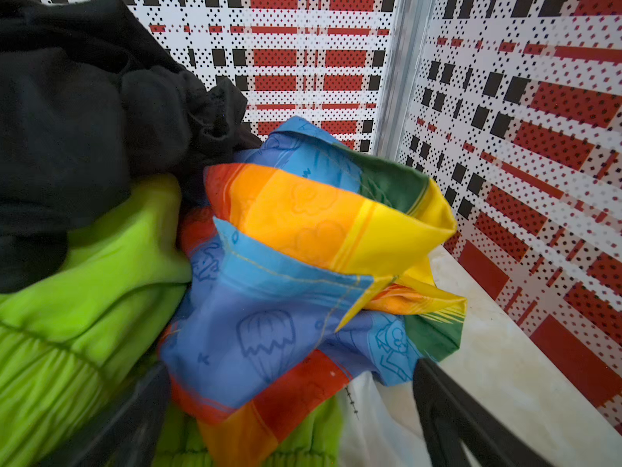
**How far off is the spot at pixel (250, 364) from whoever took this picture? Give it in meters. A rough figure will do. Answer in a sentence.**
The spot at pixel (250, 364) has a depth from the camera of 0.10 meters.

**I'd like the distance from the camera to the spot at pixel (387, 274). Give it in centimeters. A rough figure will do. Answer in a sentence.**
The distance between the lens and the spot at pixel (387, 274) is 9 centimeters.

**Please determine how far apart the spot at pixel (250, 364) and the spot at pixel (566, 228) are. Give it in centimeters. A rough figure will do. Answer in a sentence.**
The distance separating the spot at pixel (250, 364) and the spot at pixel (566, 228) is roughly 30 centimeters.

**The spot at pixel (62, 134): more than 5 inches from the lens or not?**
No.

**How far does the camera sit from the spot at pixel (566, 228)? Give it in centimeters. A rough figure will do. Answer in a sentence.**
The estimated depth of the spot at pixel (566, 228) from the camera is 26 centimeters.

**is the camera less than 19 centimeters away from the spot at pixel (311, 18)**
No.

